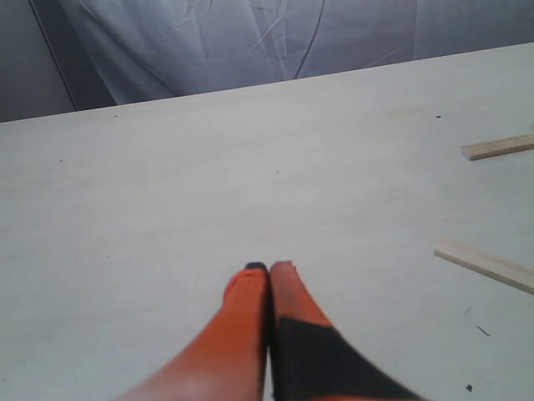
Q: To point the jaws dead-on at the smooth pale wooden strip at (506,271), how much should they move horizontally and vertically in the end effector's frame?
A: The gripper should go 18.3 cm to the right and 10.4 cm down.
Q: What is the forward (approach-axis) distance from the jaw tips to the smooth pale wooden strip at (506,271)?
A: About 17.2 cm.
